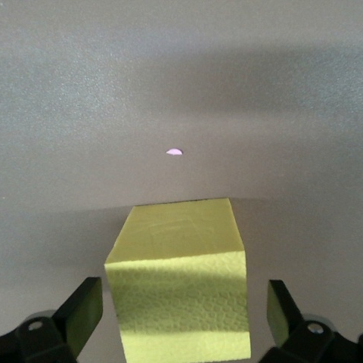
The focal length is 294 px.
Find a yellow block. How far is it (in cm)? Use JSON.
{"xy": [180, 297], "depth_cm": 12.9}
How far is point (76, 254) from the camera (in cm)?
19.3
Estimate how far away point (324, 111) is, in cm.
16.9
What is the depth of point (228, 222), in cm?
15.2
